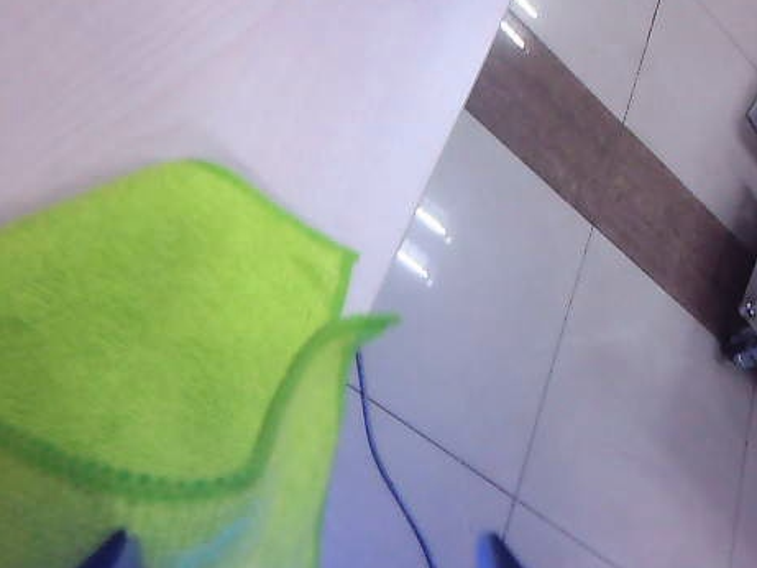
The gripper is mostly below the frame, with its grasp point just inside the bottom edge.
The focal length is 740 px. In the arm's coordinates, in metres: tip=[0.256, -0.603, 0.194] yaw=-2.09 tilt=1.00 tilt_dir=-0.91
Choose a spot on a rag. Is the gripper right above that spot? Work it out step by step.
Rag: pixel (69, 389)
Spot straight below the gripper: (76, 536)
Error right in the picture ≈ -0.009 m
Error up in the picture ≈ 0.038 m
Picture right, in the arm's axes = (cos(yaw), sin(yaw)) = (cos(-2.09), sin(-2.09)) = (-0.496, -0.868)
Picture up, in the arm's axes = (-sin(yaw), cos(yaw)) = (0.868, -0.496)
Move = error right · picture right + error up · picture up = -0.009 · (-0.496, -0.868) + 0.038 · (0.868, -0.496) = (0.037, -0.011) m
Target = tip + move = (0.256, -0.603) + (0.037, -0.011) = (0.293, -0.614) m
Length of the move = √(0.037² + (-0.011)²) = 0.039 m
Lined up (within 0.02 m)? 0.039 ≥ 0.02, so no
